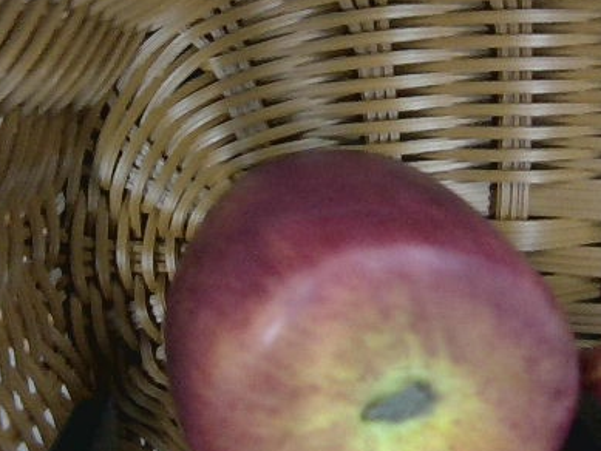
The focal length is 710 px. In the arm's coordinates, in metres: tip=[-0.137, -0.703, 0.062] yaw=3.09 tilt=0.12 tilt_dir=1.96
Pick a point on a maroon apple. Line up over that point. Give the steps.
Maroon apple: at (373, 357)
Where the gripper would land: (314, 345)
Offset right in the picture ≈ 0.003 m
Offset up in the picture ≈ 0.033 m
Picture right, in the arm's axes = (cos(yaw), sin(yaw)) = (cos(3.09), sin(3.09)) = (-0.999, 0.052)
Picture up, in the arm's axes = (-sin(yaw), cos(yaw)) = (-0.052, -0.999)
Move = offset right × picture right + offset up × picture up = 0.003 × (-0.999, 0.052) + 0.033 × (-0.052, -0.999) = (-0.005, -0.033) m
Goal = tip + move = (-0.137, -0.703) + (-0.005, -0.033) = (-0.142, -0.736) m
Length of the move = √((-0.005)² + (-0.033)²) = 0.033 m
Lined up to begin with (within 0.02 m)? 0.033 ≥ 0.02, so no
